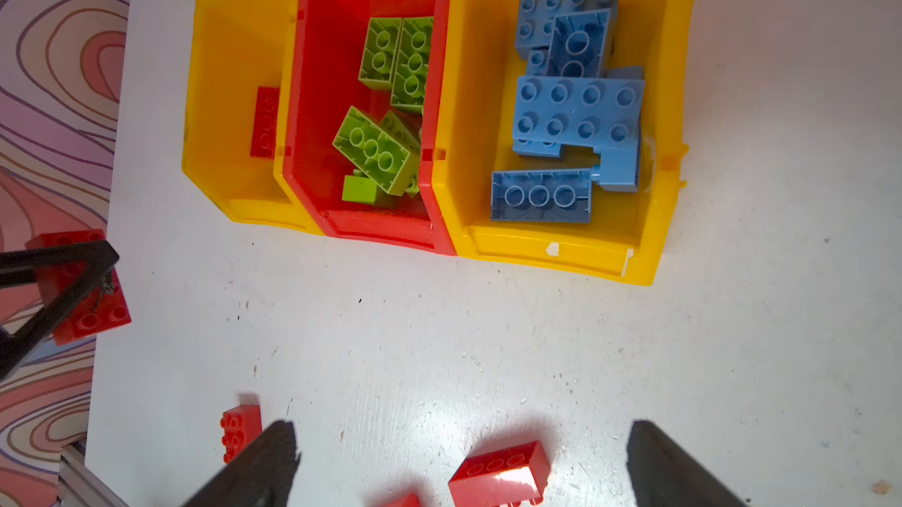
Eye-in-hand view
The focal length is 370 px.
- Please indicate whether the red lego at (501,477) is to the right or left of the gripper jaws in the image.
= right
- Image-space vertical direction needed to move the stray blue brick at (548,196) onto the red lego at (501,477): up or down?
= down
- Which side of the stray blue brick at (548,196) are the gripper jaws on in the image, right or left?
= left
